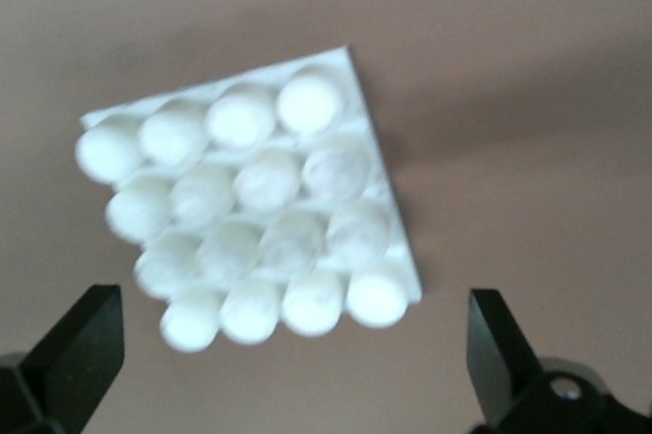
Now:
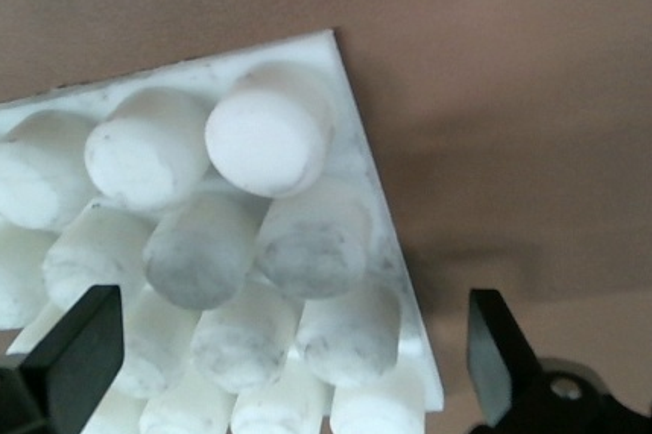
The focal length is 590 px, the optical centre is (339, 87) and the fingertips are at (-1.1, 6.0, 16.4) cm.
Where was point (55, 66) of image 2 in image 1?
[183, 72]
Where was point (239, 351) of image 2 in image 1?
[291, 244]
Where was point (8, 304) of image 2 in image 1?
[146, 221]
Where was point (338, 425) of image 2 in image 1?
[352, 298]
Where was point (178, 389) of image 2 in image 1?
[250, 278]
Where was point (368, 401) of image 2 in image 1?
[372, 278]
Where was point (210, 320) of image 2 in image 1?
[273, 224]
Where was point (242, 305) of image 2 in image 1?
[292, 217]
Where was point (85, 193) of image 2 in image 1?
[204, 143]
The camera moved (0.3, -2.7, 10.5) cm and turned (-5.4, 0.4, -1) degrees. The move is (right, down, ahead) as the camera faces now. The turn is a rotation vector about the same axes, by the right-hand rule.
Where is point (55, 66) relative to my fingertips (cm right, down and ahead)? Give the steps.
Match in image 1: (183, 72)
Lens distortion: small
With the camera's turn undone = (183, 72) rotated by (5.4, -0.4, 1) degrees = (178, 13)
Disparity in x = 178 - 55 = 123 px
Pixels from centre = 178 - 339 = -161 px
Depth = (focal length * move right - pixels from centre * move ahead) / disparity = (590 * 0.3 - (-161) * 10.5) / 123 = (177 - (-1690.5)) / 123 = 1867.5 / 123 = 15.2 cm
Right of the camera = (x - centre x) * depth / focal length = (55 - 339) * 15.2 / 590 = -7.3 cm
Down from the camera = (y - centre y) * depth / focal length = (66 - 87) * 15.2 / 590 = -0.5 cm
Offset = (right, down, depth) - fingertips = (-7.3, -0.5, 15.2) - (-1.1, 6.0, 16.4) = (-6.2, -6.5, -1.2) cm
Would the fingertips close on that exact spot? no
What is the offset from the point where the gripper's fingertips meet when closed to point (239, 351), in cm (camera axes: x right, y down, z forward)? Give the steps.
Match in image 1: (291, 244)
Lens distortion: small
With the camera's turn undone = (291, 244) rotated by (5.4, -0.4, 1) degrees = (286, 185)
Disparity in y = 185 - 351 = -166 px
Pixels from centre = 185 - 87 = 98 px
Depth = (focal length * move down - pixels from centre * move ahead) / disparity = (590 * (-2.7) - 98 * 10.5) / (-166) = (-1593 - 1029) / (-166) = -2622 / (-166) = 15.8 cm
Right of the camera = (x - centre x) * depth / focal length = (239 - 339) * 15.8 / 590 = -2.7 cm
Down from the camera = (y - centre y) * depth / focal length = (351 - 87) * 15.8 / 590 = 7.1 cm
Offset = (right, down, depth) - fingertips = (-2.7, 7.1, 15.8) - (-1.1, 6.0, 16.4) = (-1.6, 1.1, -0.6) cm
Would the fingertips close on that exact spot? maybe
